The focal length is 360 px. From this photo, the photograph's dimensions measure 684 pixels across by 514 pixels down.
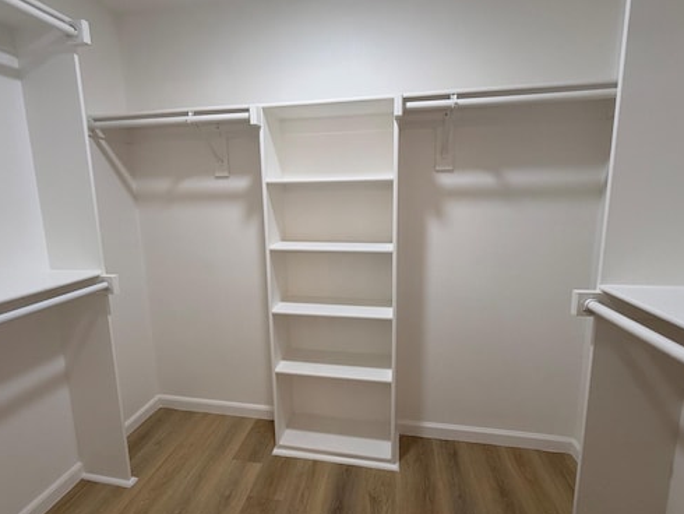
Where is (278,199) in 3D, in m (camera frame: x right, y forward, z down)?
(-0.37, 2.03, -0.33)

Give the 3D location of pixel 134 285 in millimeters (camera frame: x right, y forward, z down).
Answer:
(-1333, 2228, 182)

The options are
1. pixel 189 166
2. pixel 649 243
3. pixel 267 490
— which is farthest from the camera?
pixel 189 166

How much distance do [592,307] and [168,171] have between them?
7.38 feet

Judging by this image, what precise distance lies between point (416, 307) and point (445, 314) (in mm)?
168

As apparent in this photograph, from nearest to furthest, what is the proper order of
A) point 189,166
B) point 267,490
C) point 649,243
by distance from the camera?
point 649,243
point 267,490
point 189,166

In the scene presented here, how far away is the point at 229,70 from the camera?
6.70 ft

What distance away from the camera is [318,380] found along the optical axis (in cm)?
229

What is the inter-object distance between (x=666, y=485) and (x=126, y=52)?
3.34m

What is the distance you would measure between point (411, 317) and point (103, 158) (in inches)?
78.2

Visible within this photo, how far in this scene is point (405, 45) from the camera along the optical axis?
1898mm

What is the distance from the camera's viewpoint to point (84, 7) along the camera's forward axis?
1842mm

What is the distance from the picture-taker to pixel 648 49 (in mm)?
1204

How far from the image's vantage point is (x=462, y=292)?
2.09 m

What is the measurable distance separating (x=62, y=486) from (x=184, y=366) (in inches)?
33.8

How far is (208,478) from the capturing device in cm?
189

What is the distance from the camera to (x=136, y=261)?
2231 mm

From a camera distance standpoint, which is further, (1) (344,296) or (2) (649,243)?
(1) (344,296)

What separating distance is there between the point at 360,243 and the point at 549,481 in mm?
1565

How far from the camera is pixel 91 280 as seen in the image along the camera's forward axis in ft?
5.35

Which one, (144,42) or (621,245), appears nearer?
(621,245)

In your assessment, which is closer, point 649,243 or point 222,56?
point 649,243

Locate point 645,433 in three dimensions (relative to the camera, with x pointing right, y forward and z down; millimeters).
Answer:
(1110, 1407, 649)
